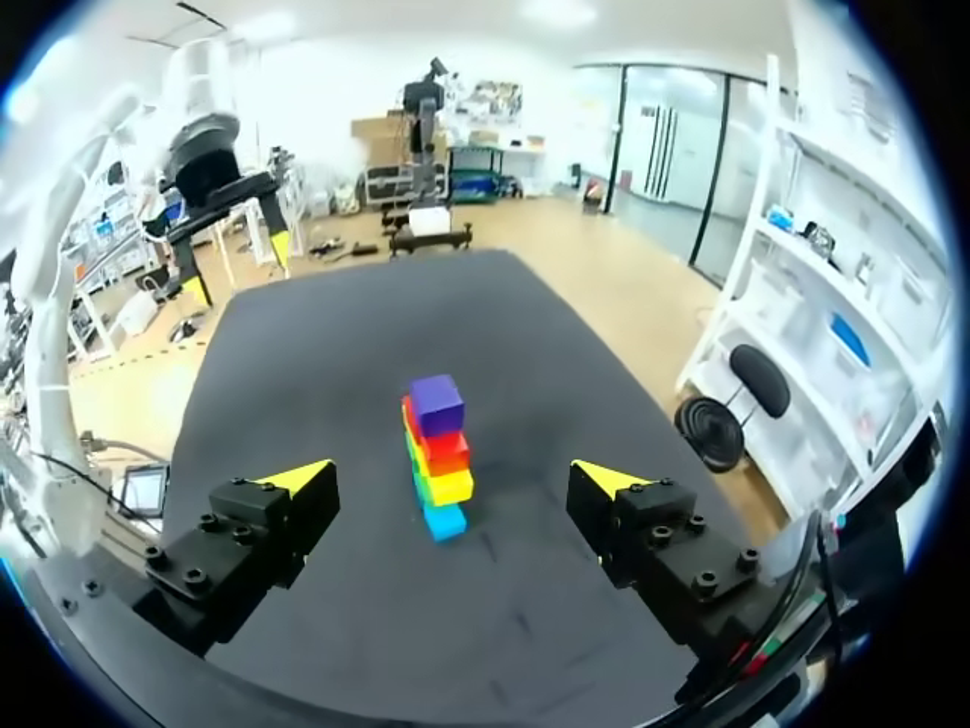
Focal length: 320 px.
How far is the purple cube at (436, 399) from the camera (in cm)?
22.1
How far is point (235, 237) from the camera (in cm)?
305.6
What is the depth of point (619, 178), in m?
3.56
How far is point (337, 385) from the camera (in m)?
0.41
